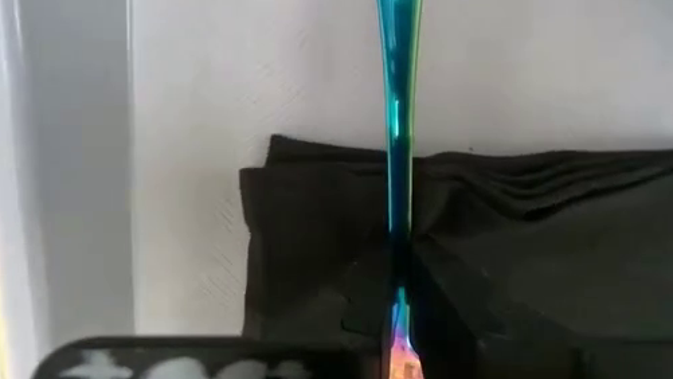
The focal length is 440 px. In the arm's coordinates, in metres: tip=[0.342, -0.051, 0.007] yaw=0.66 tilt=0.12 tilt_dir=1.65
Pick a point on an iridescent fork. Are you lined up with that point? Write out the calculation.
Iridescent fork: at (396, 133)
Spot straight below the gripper: (395, 228)
Gap right in the image ≈ -0.001 m
Gap up in the image ≈ 0.028 m
Image right, in the arm's axes = (cos(yaw), sin(yaw)) = (cos(0.66), sin(0.66)) = (0.790, 0.613)
Image up, in the arm's axes = (-sin(yaw), cos(yaw)) = (-0.613, 0.790)
Move = gap right × image right + gap up × image up = -0.001 × (0.790, 0.613) + 0.028 × (-0.613, 0.790) = (-0.018, 0.022) m
New position = tip + move = (0.342, -0.051) + (-0.018, 0.022) = (0.324, -0.029) m
Length of the move = √((-0.018)² + 0.022²) = 0.028 m
Lined up (within 0.02 m)? 0.028 ≥ 0.02, so no
